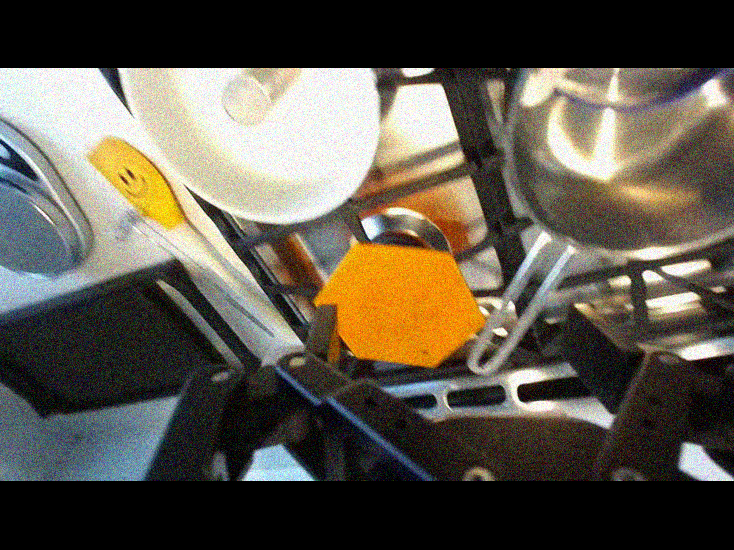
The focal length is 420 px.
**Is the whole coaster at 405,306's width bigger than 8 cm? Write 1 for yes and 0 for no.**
1

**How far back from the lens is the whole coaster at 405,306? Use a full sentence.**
The scene depth at the whole coaster at 405,306 is 46.5 cm.

